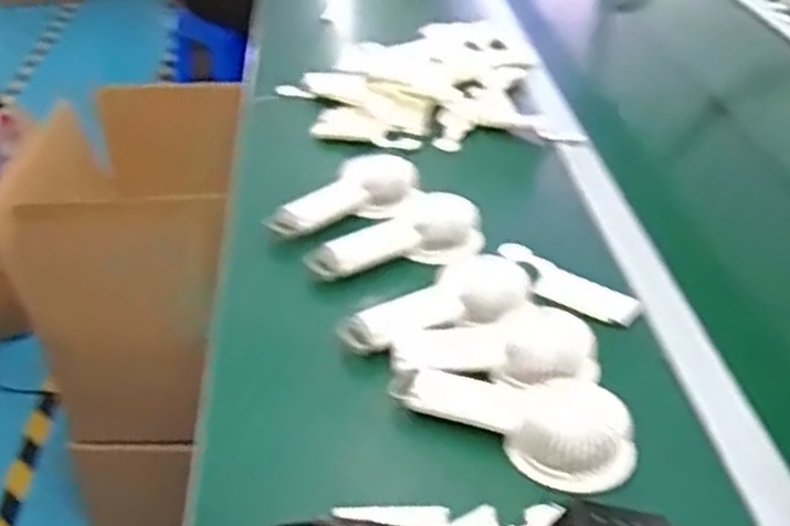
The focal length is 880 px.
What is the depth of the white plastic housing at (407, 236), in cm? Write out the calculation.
Opposite edges: (305, 259), (481, 232)
True size: about 18.0 cm
Apparent size = sqrt((481 - 305)^2 + (259 - 232)^2) = 178 px
Depth = focal length * true size / apparent size = 880 * 18.0 / 178 = 89.0 cm
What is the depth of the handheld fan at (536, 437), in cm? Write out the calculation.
Opposite edges: (393, 396), (629, 412)
True size: about 18.5 cm
Apparent size = sqrt((629 - 393)^2 + (412 - 396)^2) = 237 px
Depth = focal length * true size / apparent size = 880 * 18.5 / 237 = 68.7 cm
